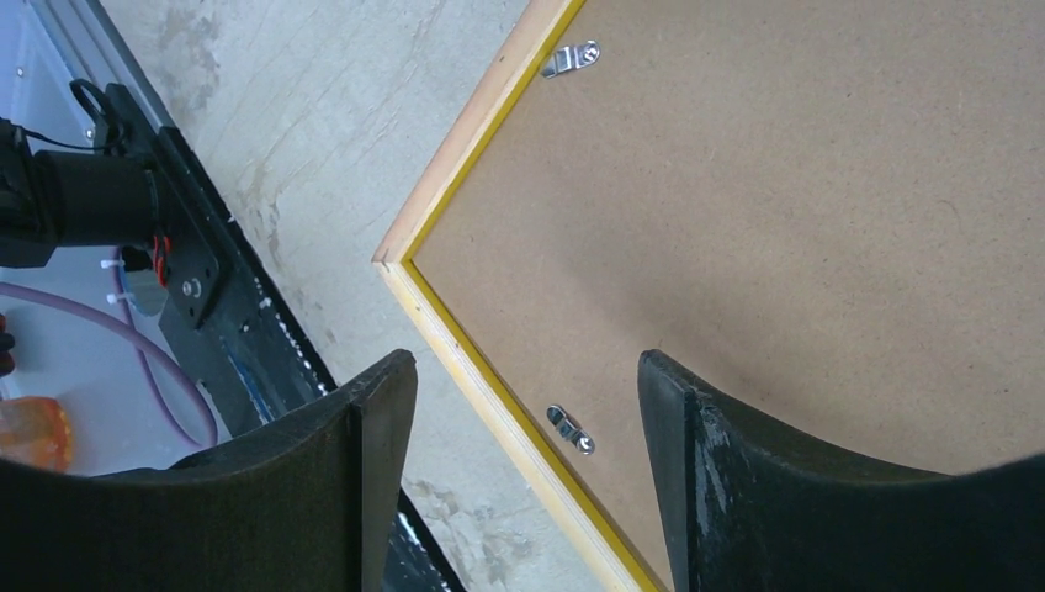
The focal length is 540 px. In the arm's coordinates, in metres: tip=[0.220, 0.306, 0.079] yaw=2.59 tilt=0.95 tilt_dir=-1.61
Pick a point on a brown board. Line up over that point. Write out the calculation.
Brown board: pixel (749, 200)
Where the gripper would land: (615, 333)
Gap right in the picture ~ 0.045 m
Gap up in the picture ~ 0.045 m
Picture right, in the arm's axes = (cos(yaw), sin(yaw)) = (cos(2.59), sin(2.59)) = (-0.852, 0.524)
Picture up, in the arm's axes = (-sin(yaw), cos(yaw)) = (-0.524, -0.852)
Move = gap right * picture right + gap up * picture up = 0.045 * (-0.852, 0.524) + 0.045 * (-0.524, -0.852) = (-0.062, -0.015) m
Goal = tip + move = (0.220, 0.306) + (-0.062, -0.015) = (0.158, 0.291) m
Length of the move = sqrt((-0.062)**2 + (-0.015)**2) = 0.064 m
Lined up before moving (within 0.02 m)? 0.064 >= 0.02, so no
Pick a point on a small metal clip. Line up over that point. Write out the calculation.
Small metal clip: pixel (571, 58)
Where the gripper would land: (615, 333)
Gap right in the picture ~ -0.015 m
Gap up in the picture ~ 0.097 m
Picture right, in the arm's axes = (cos(yaw), sin(yaw)) = (cos(2.59), sin(2.59)) = (-0.852, 0.524)
Picture up, in the arm's axes = (-sin(yaw), cos(yaw)) = (-0.524, -0.852)
Move = gap right * picture right + gap up * picture up = -0.015 * (-0.852, 0.524) + 0.097 * (-0.524, -0.852) = (-0.038, -0.091) m
Goal = tip + move = (0.220, 0.306) + (-0.038, -0.091) = (0.182, 0.215) m
Length of the move = sqrt((-0.038)**2 + (-0.091)**2) = 0.099 m
Lined up before moving (within 0.02 m)? 0.099 >= 0.02, so no
